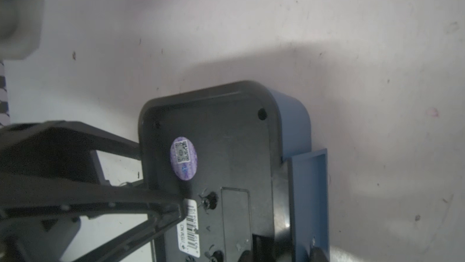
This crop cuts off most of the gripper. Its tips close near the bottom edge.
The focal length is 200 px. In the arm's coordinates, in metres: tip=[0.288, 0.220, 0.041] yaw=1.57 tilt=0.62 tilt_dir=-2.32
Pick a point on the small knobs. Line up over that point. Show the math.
Small knobs: at (216, 258)
Spot straight below the gripper: (262, 257)
Offset right in the image ≈ -0.025 m
Offset up in the image ≈ -0.005 m
Image right, in the arm's axes = (cos(yaw), sin(yaw)) = (cos(1.57), sin(1.57)) = (0.001, 1.000)
Image up, in the arm's axes = (-sin(yaw), cos(yaw)) = (-1.000, 0.001)
Move = offset right × image right + offset up × image up = -0.025 × (0.001, 1.000) + (-0.005) × (-1.000, 0.001) = (0.005, -0.025) m
Target = tip + move = (0.288, 0.220) + (0.005, -0.025) = (0.293, 0.195) m
Length of the move = √(0.005² + (-0.025)²) = 0.025 m
Lined up already (within 0.02 m)? 0.025 ≥ 0.02, so no
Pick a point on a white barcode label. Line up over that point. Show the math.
White barcode label: at (191, 232)
Spot straight below the gripper: (262, 257)
Offset right in the image ≈ -0.046 m
Offset up in the image ≈ 0.001 m
Image right, in the arm's axes = (cos(yaw), sin(yaw)) = (cos(1.57), sin(1.57)) = (0.001, 1.000)
Image up, in the arm's axes = (-sin(yaw), cos(yaw)) = (-1.000, 0.001)
Move = offset right × image right + offset up × image up = -0.046 × (0.001, 1.000) + 0.001 × (-1.000, 0.001) = (-0.001, -0.046) m
Target = tip + move = (0.288, 0.220) + (-0.001, -0.046) = (0.287, 0.174) m
Length of the move = √((-0.001)² + (-0.046)²) = 0.046 m
Lined up already (within 0.02 m)? 0.046 ≥ 0.02, so no
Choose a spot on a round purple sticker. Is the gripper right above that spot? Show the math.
Round purple sticker: at (184, 159)
Spot straight below the gripper: (262, 257)
Offset right in the image ≈ -0.049 m
Offset up in the image ≈ 0.042 m
Image right, in the arm's axes = (cos(yaw), sin(yaw)) = (cos(1.57), sin(1.57)) = (0.001, 1.000)
Image up, in the arm's axes = (-sin(yaw), cos(yaw)) = (-1.000, 0.001)
Move = offset right × image right + offset up × image up = -0.049 × (0.001, 1.000) + 0.042 × (-1.000, 0.001) = (-0.042, -0.049) m
Target = tip + move = (0.288, 0.220) + (-0.042, -0.049) = (0.246, 0.171) m
Length of the move = √((-0.042)² + (-0.049)²) = 0.065 m
Lined up (within 0.02 m)? 0.065 ≥ 0.02, so no
